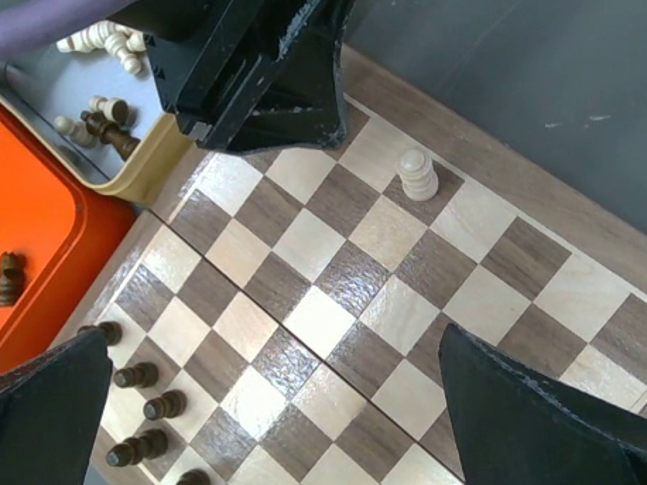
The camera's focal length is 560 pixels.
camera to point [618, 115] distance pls 297 mm
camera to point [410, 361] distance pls 281 mm
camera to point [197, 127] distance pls 211 mm
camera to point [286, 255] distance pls 306 mm
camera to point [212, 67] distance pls 196 mm
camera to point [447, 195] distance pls 288 mm
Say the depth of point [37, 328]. 329 mm
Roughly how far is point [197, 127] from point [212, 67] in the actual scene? 25 mm
